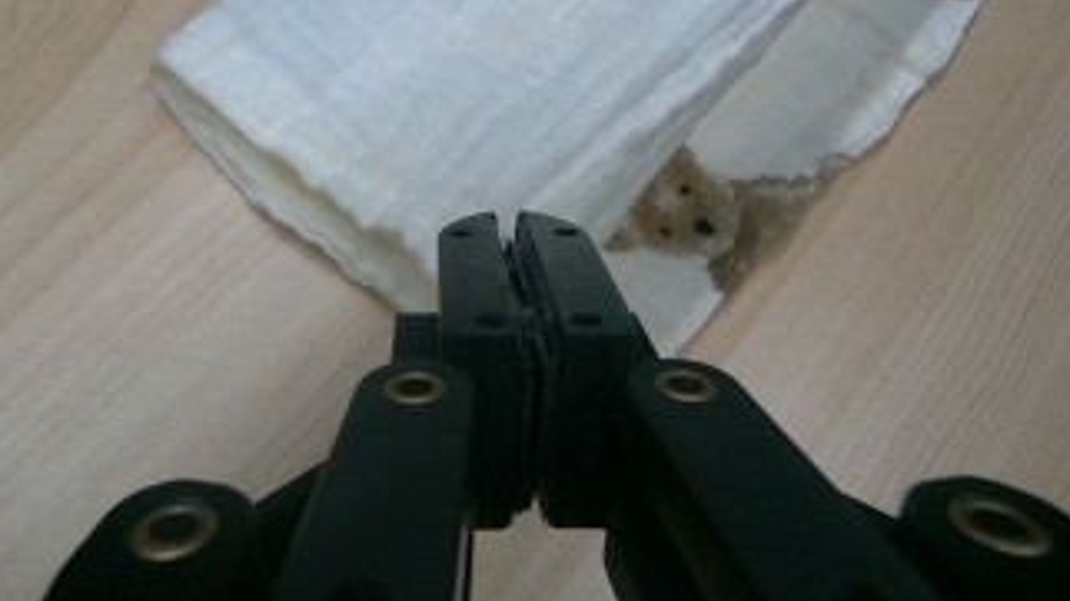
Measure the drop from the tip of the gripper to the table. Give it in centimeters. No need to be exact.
5cm.

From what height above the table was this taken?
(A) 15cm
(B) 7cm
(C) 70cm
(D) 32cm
(A)

